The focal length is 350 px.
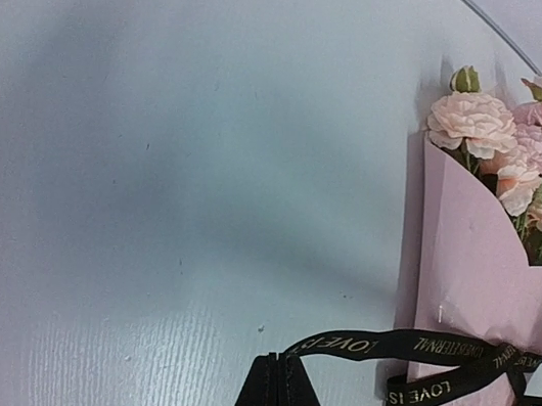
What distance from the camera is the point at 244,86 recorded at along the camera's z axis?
0.673ft

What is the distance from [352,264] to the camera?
0.228 meters

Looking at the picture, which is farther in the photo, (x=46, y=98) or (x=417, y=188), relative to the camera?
(x=417, y=188)

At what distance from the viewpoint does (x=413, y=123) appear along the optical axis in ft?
0.860

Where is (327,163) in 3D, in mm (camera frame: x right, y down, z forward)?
(37, -26, 225)

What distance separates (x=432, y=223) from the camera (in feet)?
0.747

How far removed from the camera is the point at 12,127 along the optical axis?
149mm

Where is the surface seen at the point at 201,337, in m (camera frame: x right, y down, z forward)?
(-0.039, 0.077, 0.185)

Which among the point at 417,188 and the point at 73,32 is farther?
the point at 417,188

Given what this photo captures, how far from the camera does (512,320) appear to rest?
0.259m

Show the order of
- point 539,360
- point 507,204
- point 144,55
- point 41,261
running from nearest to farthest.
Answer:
point 41,261
point 144,55
point 507,204
point 539,360

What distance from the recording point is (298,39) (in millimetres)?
223

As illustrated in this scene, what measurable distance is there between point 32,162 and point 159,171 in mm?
72

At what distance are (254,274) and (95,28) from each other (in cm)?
17.4

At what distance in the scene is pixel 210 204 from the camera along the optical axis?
0.192 metres

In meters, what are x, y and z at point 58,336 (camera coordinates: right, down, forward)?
(-0.113, 0.072, 0.153)

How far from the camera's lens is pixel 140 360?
170mm

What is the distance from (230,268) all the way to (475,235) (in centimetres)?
17.0

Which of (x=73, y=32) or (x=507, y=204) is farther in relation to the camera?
(x=507, y=204)

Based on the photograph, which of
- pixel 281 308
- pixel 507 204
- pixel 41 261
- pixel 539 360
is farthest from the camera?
pixel 539 360

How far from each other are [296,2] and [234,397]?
270 millimetres

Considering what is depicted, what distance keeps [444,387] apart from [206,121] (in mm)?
246

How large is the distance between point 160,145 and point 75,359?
0.128m
